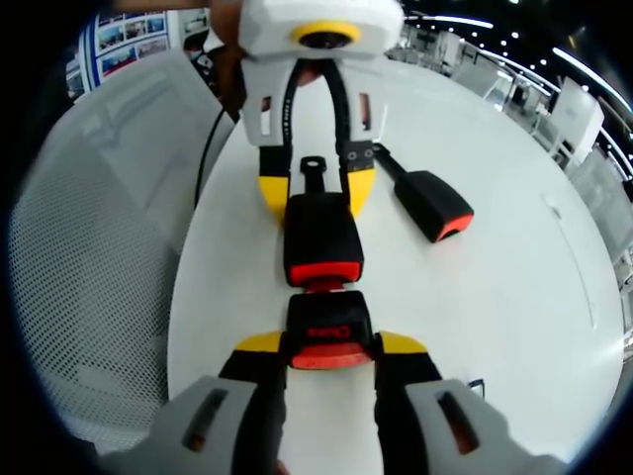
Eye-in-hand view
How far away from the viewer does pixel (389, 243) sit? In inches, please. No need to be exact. It's 7 inches away.
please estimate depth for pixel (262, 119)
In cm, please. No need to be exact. About 12 centimetres.
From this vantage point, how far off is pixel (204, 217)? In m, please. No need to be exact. The depth is 0.18 metres.
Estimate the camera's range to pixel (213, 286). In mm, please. Depth: 144 millimetres.
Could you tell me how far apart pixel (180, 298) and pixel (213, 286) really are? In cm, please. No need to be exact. Close to 3 centimetres.
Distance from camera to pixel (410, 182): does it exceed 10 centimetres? Yes.
